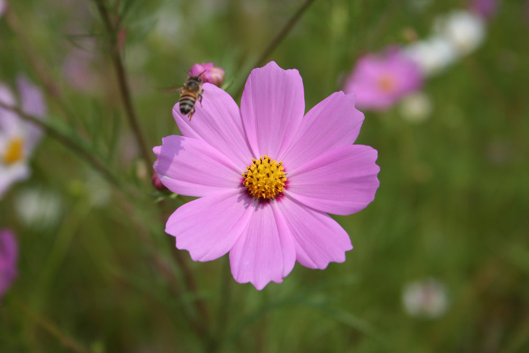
Whats the length of the pink petal seen at (272,109)
Use mm. A rough figure will do.
29
Camera-to-pink cosmos flower seen at (267,177) range in mm? A rough figure will do.
214
how wide would u say the flower disc florets seen at (264,178) is
Use mm. A rough figure will do.
14
